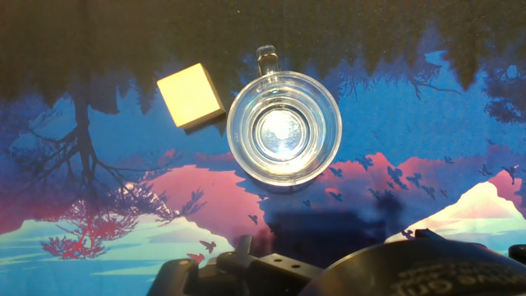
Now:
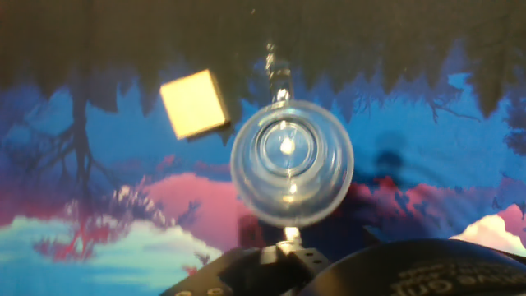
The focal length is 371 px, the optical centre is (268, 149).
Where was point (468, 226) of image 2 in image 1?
[462, 195]
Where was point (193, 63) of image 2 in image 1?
[185, 62]
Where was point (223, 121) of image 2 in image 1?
[218, 109]
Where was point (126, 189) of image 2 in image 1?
[130, 185]
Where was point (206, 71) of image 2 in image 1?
[199, 64]
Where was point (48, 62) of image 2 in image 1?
[51, 70]
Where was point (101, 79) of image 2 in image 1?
[101, 82]
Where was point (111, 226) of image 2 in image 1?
[117, 221]
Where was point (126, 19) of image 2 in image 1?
[122, 25]
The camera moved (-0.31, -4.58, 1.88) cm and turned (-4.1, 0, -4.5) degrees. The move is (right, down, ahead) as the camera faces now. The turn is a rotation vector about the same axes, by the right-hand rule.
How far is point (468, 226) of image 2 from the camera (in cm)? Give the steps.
In image 1: (462, 195)
Lens distortion: small
With the camera's turn undone = (462, 195) rotated by (4.1, 0, 4.5) degrees = (457, 183)
Parallax in y = 183 − 226 = -43 px
Pixels from centre = 183 − 149 = 34 px
Depth = (focal length × move down − pixels from centre × move ahead) / parallax = (371 × (-4.58) − 34 × 1.88) / (-43) = (-1699.18 − 63.92) / (-43) = -1763.1 / (-43) = 41.0 cm
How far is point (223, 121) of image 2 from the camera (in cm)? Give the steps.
In image 1: (218, 109)
Lens distortion: small
With the camera's turn undone = (218, 109) rotated by (4.1, 0, 4.5) degrees = (222, 78)
Parallax in y = 78 − 121 = -43 px
Pixels from centre = 78 − 149 = -71 px
Depth = (focal length × move down − pixels from centre × move ahead) / parallax = (371 × (-4.58) − (-71) × 1.88) / (-43) = (-1699.18 − (-133.48)) / (-43) = -1565.7 / (-43) = 36.4 cm
